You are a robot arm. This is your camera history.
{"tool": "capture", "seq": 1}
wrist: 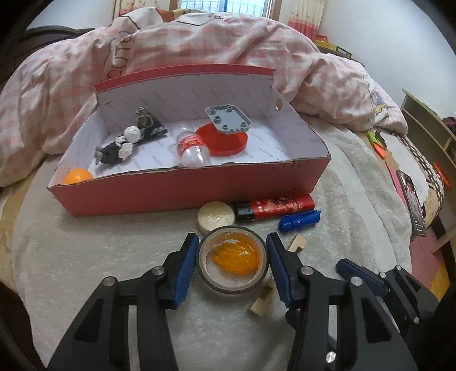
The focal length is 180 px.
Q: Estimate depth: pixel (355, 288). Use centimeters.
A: 5.6 cm.
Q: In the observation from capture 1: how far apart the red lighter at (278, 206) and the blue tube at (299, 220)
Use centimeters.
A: 2.4 cm.
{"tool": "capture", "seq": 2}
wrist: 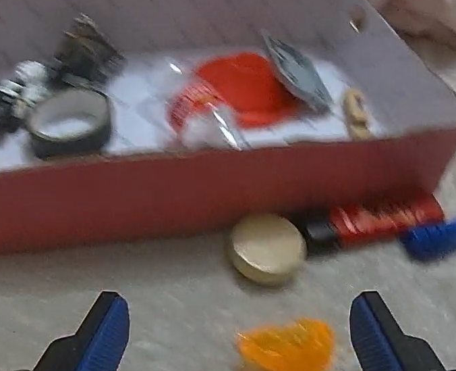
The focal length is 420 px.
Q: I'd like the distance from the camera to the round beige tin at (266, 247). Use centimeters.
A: 16.8 cm.
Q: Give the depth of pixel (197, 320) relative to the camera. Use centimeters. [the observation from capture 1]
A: 9.7 cm.
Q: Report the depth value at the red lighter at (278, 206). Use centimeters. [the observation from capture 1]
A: 15.5 cm.
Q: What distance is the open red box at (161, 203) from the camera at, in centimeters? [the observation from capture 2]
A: 16.2 cm.
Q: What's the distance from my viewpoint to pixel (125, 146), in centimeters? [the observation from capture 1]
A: 17.1 cm.
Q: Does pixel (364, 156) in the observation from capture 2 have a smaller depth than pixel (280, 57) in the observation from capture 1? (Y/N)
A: Y.
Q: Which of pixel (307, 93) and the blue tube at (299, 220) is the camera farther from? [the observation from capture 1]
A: Pixel (307, 93).
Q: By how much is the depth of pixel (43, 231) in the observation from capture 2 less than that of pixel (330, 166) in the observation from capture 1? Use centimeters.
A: 5.6 cm.
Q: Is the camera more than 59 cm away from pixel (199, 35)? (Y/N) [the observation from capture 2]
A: N.
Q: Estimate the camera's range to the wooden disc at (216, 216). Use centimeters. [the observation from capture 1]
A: 14.1 cm.
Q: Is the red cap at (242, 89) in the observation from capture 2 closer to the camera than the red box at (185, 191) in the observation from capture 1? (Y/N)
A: N.
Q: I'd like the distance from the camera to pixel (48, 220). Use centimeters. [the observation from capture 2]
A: 15.4 cm.
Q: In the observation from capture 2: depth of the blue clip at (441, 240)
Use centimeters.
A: 18.3 cm.
